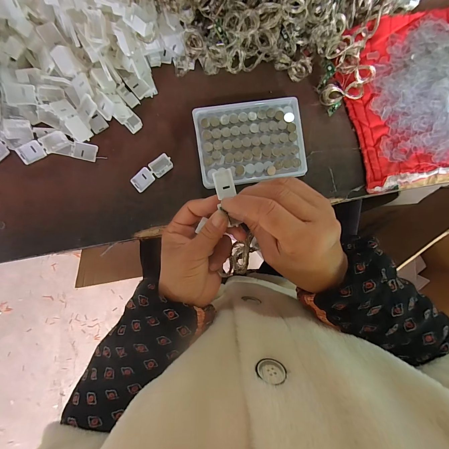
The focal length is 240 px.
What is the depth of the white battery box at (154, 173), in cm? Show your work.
Opposite edges: (133, 187), (170, 158)
Physical size ≈ 5.8 cm
Size in pixels = √((170 - 133)² + (187 - 158)²) = 47 px
Distance from the camera = focal length × physical size / size in pixels = 240 × 5.8 / 47 = 29.6 cm
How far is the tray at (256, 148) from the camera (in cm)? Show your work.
Opposite edges: (197, 149), (303, 134)
Physical size ≈ 13.2 cm
Size in pixels = √((303 - 197)² + (149 - 134)²) = 107 px
Distance from the camera = focal length × physical size / size in pixels = 240 × 13.2 / 107 = 29.6 cm
